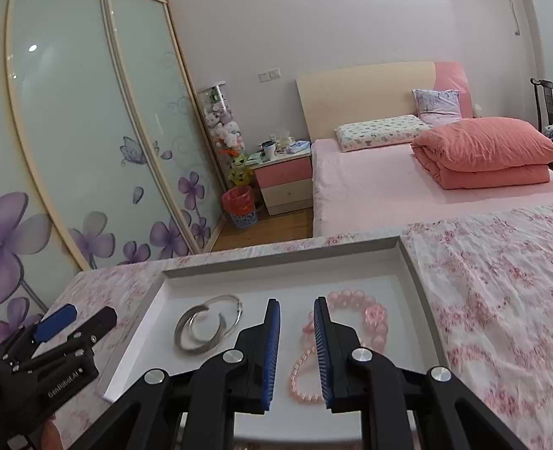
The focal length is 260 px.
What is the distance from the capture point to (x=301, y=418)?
161mm

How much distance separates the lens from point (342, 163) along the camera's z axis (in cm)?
150.5

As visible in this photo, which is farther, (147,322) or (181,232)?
(181,232)

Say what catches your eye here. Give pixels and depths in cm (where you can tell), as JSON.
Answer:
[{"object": "thin silver bangle", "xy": [226, 302]}, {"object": "pink pearl strand", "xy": [302, 378]}, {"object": "grey open cuff", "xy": [186, 338], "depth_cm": 27.0}, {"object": "pink crystal bracelet", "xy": [361, 309]}, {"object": "white tray", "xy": [138, 359], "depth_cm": 25.6}]

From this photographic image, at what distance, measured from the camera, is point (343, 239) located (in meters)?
0.356

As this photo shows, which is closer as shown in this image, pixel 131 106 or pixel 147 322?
pixel 147 322

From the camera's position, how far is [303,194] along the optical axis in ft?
6.650

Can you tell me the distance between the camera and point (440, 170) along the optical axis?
0.979 m

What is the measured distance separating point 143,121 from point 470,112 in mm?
2505

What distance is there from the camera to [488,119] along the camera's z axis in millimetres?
898

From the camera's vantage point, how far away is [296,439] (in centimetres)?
12.1

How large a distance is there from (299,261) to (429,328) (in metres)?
0.170

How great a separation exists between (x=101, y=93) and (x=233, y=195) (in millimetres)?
1359

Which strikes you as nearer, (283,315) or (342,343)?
(342,343)

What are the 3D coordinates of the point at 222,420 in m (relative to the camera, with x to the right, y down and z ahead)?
(-0.015, 0.049, 0.051)

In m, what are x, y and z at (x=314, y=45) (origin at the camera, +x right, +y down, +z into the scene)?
(0.278, -1.472, 1.731)

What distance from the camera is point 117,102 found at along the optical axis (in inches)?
46.83

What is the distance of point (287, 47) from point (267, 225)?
1.505m
